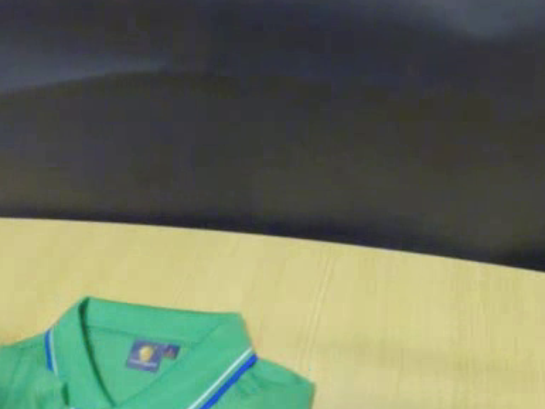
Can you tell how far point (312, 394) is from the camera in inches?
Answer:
Approximately 11.6 in.
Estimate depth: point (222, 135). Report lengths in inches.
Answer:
That's 14.9 in.
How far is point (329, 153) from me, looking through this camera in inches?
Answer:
About 14.5 in from the camera.
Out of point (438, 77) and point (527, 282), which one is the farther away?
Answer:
My answer is point (527, 282).
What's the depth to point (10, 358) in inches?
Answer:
Roughly 13.0 in from the viewpoint.
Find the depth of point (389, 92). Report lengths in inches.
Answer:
Its depth is about 12.5 in.
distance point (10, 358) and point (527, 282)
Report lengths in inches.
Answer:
About 18.9 in, straight-line.
